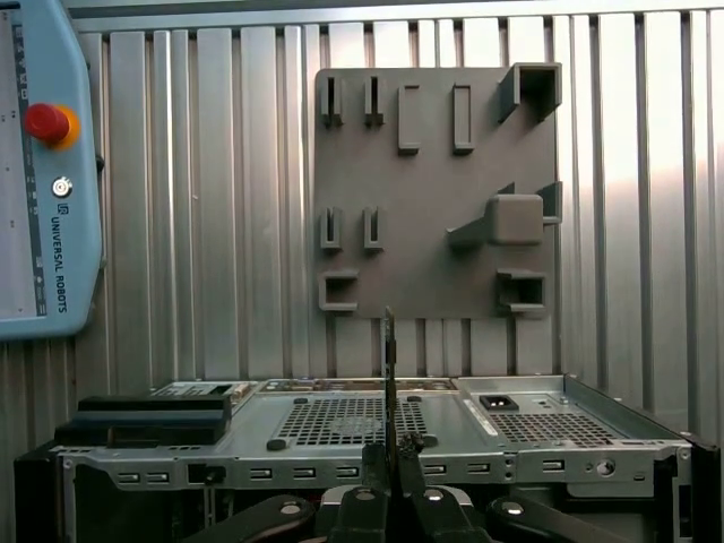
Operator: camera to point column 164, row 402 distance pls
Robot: Maybe 26.4 cm.
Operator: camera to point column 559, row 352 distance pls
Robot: Maybe 39.2 cm.
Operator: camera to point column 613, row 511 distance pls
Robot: Maybe 23.3 cm.
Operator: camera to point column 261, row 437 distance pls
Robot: Maybe 25.8 cm.
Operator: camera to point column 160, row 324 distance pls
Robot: Maybe 40.0 cm.
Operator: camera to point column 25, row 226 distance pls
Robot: Maybe 37.2 cm.
